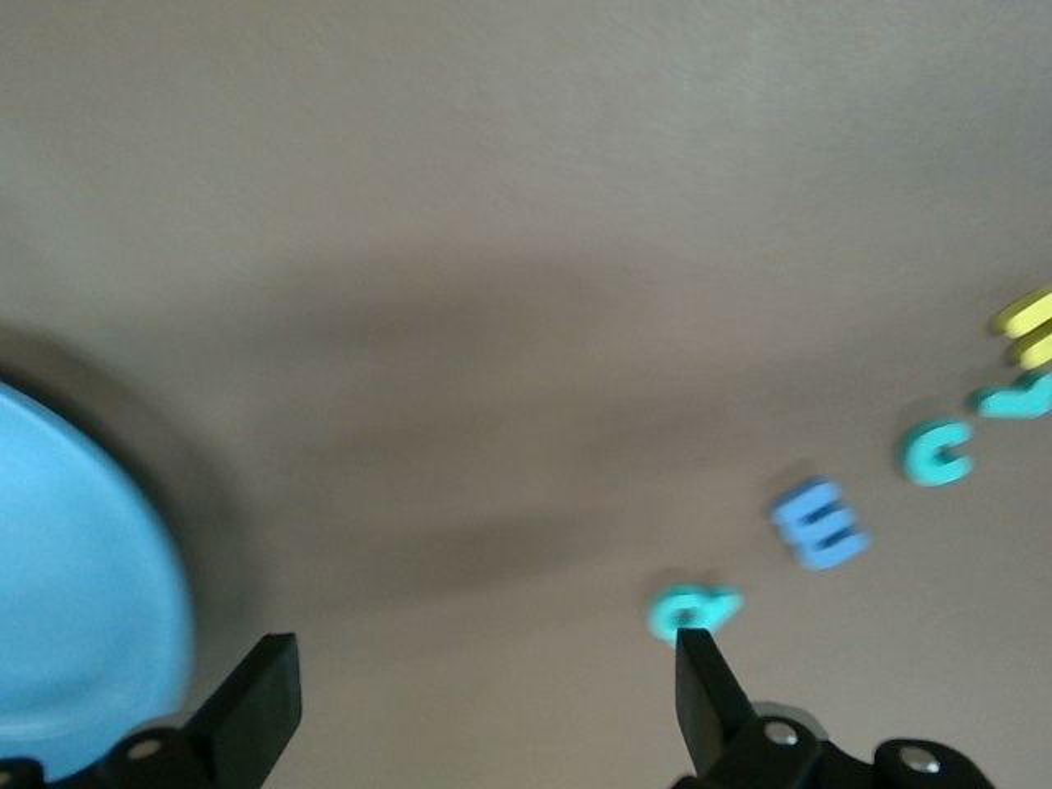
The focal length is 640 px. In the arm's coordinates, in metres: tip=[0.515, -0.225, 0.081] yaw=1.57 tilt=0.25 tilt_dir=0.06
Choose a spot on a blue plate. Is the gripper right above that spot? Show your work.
Blue plate: at (96, 617)
Where the gripper would land: (500, 487)
Gap right in the image ≈ -0.163 m
Gap up in the image ≈ -0.049 m
Image right, in the arm's axes = (cos(yaw), sin(yaw)) = (cos(1.57), sin(1.57)) = (0.001, 1.000)
Image up, in the arm's axes = (-sin(yaw), cos(yaw)) = (-1.000, 0.001)
Move = gap right × image right + gap up × image up = -0.163 × (0.001, 1.000) + (-0.049) × (-1.000, 0.001) = (0.049, -0.163) m
Goal = tip + move = (0.515, -0.225) + (0.049, -0.163) = (0.564, -0.388) m
Distance to move = √(0.049² + (-0.163)²) = 0.170 m
Lined up (within 0.02 m)? 0.170 ≥ 0.02, so no
